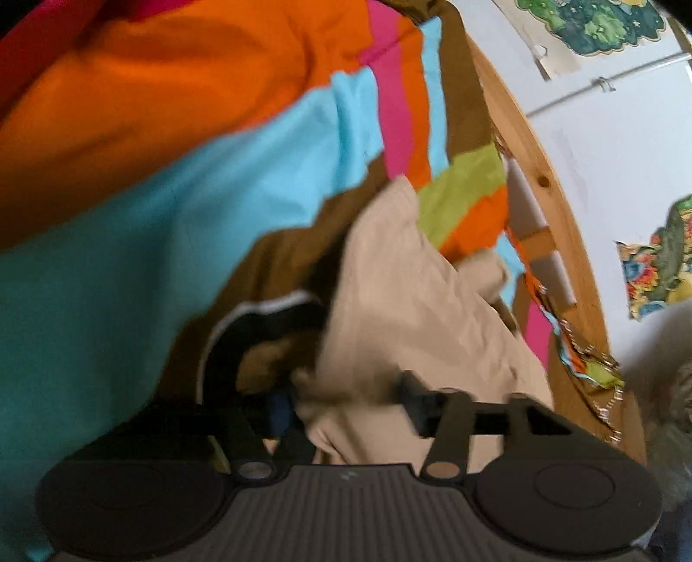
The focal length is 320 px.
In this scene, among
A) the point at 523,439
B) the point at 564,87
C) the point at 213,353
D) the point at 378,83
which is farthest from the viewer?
the point at 564,87

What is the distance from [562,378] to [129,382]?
0.657m

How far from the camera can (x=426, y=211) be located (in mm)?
305

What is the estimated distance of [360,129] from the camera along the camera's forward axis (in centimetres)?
17.3

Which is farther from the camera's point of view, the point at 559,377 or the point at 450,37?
the point at 559,377

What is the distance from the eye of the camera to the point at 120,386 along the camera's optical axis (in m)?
0.070

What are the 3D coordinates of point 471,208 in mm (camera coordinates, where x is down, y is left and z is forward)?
(-117, -155, 380)

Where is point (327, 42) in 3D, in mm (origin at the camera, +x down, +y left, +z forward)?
(-150, 14, 143)

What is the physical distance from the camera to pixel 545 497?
1.76 inches

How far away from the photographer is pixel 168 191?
0.075 m

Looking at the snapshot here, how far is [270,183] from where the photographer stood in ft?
0.381

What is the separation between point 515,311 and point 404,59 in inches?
15.46

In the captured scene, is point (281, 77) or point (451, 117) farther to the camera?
point (451, 117)

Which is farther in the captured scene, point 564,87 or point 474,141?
point 564,87

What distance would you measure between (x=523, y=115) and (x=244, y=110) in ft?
1.660

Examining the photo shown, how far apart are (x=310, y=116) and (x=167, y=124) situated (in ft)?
0.206

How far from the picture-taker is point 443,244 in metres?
0.341

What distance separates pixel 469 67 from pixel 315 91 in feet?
0.910

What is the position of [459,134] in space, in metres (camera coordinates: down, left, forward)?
(-0.181, -0.118, 0.304)

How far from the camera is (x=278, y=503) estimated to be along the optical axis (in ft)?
0.162

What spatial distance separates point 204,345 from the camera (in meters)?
0.122

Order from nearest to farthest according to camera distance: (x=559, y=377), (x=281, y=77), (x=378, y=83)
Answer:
(x=281, y=77), (x=378, y=83), (x=559, y=377)
